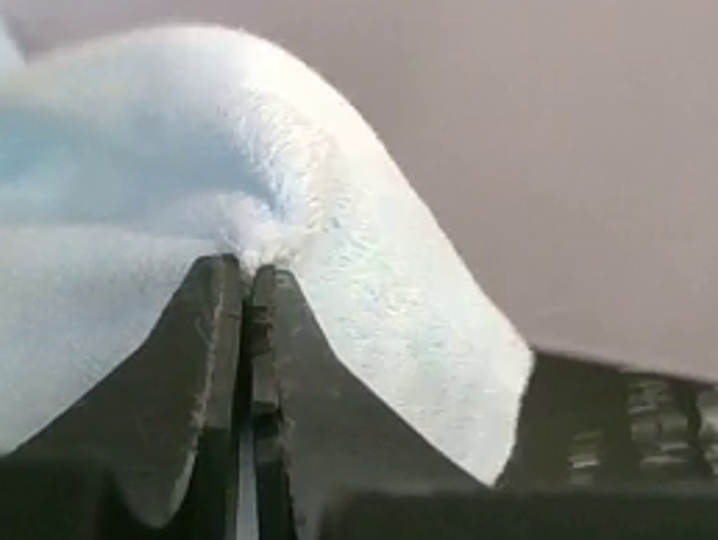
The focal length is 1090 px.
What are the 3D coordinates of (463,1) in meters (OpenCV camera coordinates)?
(0.032, -0.083, 0.330)

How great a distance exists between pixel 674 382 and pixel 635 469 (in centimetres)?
5.7

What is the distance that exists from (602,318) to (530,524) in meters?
0.513

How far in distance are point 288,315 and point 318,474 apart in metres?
0.043

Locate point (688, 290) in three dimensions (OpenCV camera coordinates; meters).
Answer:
(0.147, 0.008, 0.506)

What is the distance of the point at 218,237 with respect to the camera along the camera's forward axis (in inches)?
6.06

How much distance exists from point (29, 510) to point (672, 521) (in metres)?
0.020

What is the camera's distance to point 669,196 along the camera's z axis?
17.05 inches

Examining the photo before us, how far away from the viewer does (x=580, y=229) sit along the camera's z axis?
45.8 cm

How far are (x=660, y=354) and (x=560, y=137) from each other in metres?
0.213

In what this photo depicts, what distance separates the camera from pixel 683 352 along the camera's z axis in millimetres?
567

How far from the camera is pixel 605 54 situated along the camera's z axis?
13.93 inches

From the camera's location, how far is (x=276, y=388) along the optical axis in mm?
98

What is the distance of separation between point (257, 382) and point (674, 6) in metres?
0.269

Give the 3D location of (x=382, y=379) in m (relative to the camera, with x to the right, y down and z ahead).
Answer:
(0.003, 0.015, 0.155)

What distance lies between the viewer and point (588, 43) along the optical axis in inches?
13.70

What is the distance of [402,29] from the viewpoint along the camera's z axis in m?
0.343

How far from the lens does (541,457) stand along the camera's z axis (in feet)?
1.760
